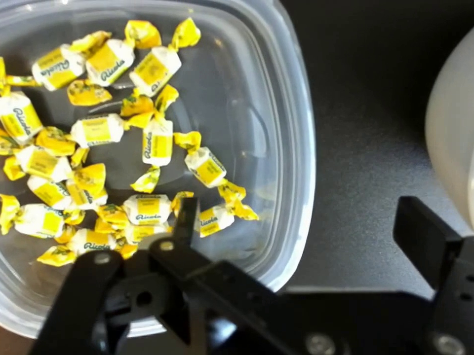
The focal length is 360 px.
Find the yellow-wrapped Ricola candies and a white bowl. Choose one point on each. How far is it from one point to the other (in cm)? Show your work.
Yellow-wrapped Ricola candies: at (97, 129), depth ≈ 18.5 cm
White bowl: at (462, 113), depth ≈ 16.4 cm
Offset across the image ≈ 17.2 cm
Depth offset = 18.5 − 16.4 = 2.1 cm
Straight-line distance = √(offset across the image² + depth offset²) = √(17.2² + 2.1²) = 17.3 cm
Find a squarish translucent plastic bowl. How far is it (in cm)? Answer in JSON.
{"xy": [298, 143], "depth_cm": 16.8}
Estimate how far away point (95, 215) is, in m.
0.21
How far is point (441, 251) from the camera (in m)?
0.13
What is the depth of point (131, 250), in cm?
21.8
